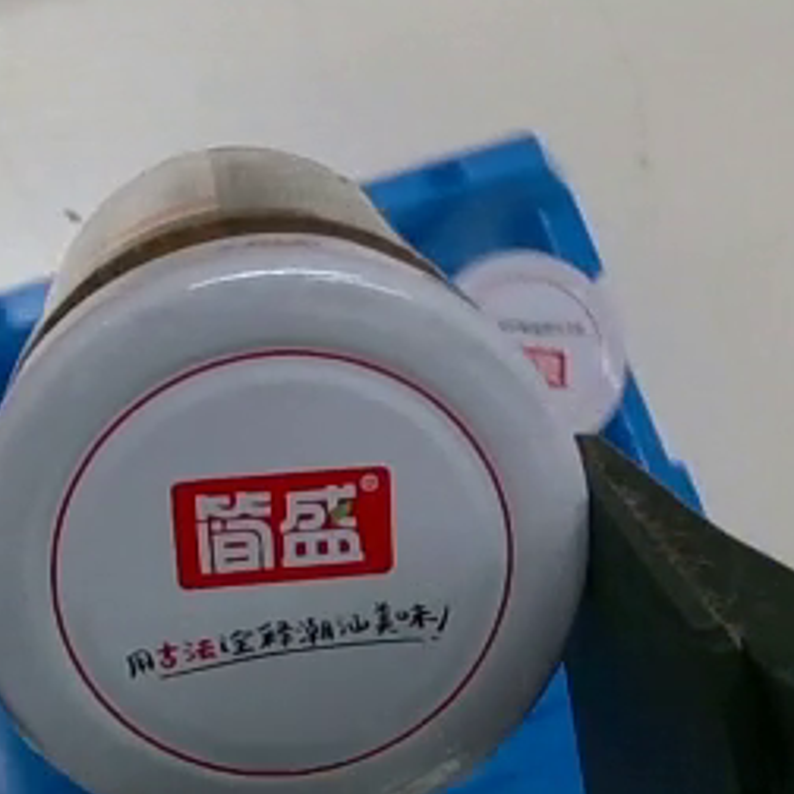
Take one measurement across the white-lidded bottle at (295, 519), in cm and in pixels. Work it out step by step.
Physical size ≈ 5.8 cm
Endpoints: (12, 394), (565, 639)
Size in the image = √((565 − 12)² + (639 − 394)²) = 605 px
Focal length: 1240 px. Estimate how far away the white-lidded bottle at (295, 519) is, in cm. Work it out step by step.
Depth = focal length × physical size / size in the image = 1240 × 5.8 / 605 = 11.9 cm
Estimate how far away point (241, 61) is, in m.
0.463
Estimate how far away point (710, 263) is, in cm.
48.8
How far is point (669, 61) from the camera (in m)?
0.504
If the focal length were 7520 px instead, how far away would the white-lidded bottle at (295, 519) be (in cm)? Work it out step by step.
Depth = focal length × physical size / size in the image = 7520 × 5.8 / 605 = 72.1 cm
